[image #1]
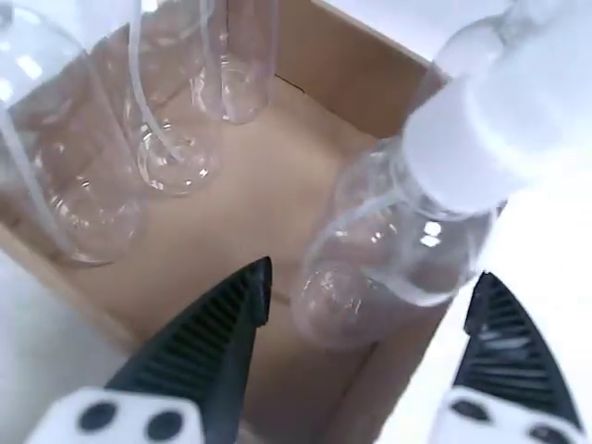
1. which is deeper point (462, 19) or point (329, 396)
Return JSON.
{"estimate": "point (462, 19)"}
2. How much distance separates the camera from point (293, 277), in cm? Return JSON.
{"estimate_cm": 18.9}
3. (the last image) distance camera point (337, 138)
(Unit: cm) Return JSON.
{"estimate_cm": 22.9}
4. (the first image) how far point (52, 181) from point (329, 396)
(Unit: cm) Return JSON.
{"estimate_cm": 15.4}
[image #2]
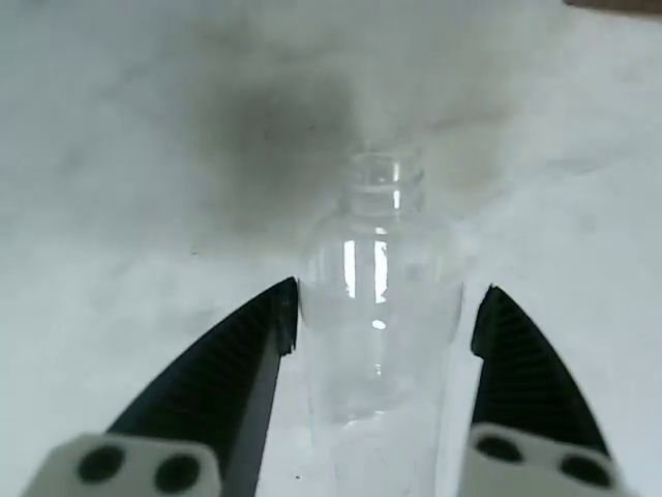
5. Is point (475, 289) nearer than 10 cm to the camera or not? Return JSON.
{"estimate": false}
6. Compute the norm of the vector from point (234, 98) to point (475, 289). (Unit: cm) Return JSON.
{"estimate_cm": 11.1}
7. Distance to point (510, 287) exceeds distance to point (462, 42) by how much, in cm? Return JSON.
{"estimate_cm": 4.5}
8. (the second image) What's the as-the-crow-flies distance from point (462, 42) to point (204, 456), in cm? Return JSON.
{"estimate_cm": 12.9}
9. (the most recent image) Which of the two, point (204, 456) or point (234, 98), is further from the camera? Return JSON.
{"estimate": "point (234, 98)"}
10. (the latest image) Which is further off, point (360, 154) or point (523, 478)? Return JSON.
{"estimate": "point (360, 154)"}
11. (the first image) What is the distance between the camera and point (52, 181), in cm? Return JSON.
{"estimate_cm": 18.9}
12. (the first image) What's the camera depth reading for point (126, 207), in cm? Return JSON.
{"estimate_cm": 18.9}
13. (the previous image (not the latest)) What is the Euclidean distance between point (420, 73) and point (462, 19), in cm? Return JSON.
{"estimate_cm": 15.2}
